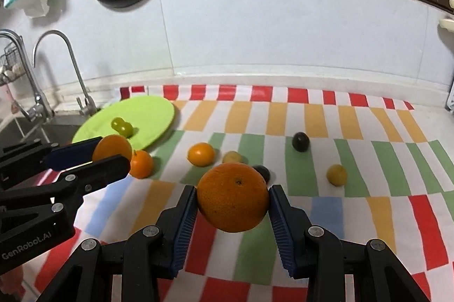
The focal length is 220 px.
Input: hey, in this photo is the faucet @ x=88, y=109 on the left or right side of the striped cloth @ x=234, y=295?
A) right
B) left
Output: B
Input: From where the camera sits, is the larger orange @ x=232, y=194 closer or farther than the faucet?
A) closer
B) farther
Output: A
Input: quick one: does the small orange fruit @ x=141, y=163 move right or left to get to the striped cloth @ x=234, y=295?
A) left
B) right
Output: B
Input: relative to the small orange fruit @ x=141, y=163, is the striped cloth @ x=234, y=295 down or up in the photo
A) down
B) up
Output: A
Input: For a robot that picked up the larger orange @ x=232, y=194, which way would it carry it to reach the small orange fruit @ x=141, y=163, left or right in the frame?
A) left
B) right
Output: A
